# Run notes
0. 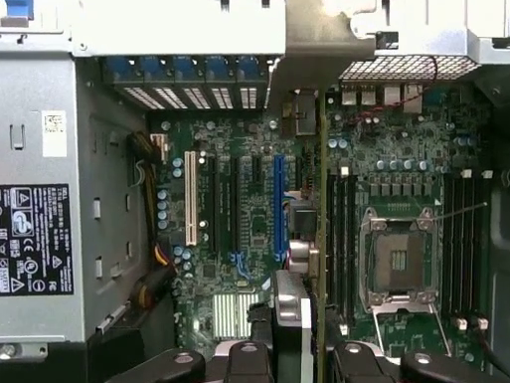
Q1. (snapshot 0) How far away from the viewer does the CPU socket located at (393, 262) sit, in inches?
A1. about 14.7 in

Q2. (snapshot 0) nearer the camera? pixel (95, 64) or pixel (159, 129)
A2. pixel (95, 64)

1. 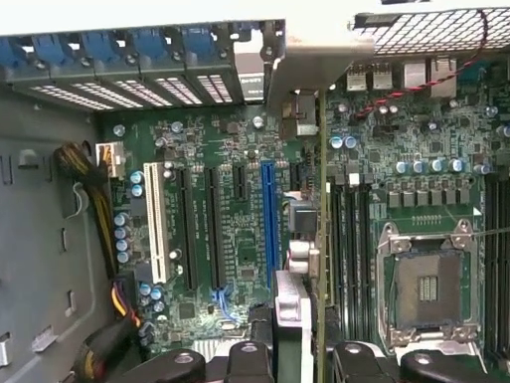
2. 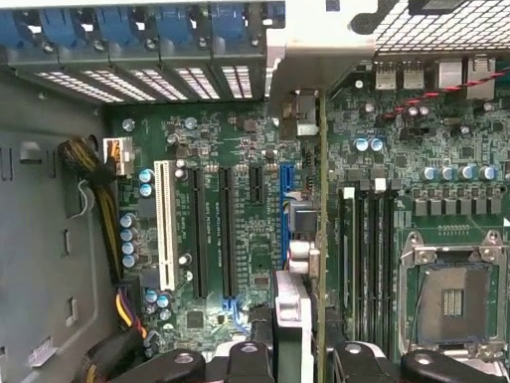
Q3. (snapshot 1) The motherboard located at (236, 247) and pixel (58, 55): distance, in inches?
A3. about 6.8 in

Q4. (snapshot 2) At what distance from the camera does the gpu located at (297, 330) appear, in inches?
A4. about 4.7 in

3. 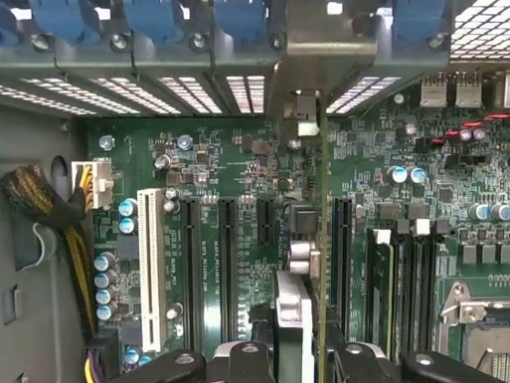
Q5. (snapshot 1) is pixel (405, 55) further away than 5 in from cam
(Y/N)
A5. Y

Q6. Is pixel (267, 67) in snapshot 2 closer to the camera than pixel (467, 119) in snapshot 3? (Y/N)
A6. Y

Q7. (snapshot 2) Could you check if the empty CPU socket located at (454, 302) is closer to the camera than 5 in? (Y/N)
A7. N

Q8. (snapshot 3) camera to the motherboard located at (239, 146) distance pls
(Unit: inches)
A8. about 8.4 in

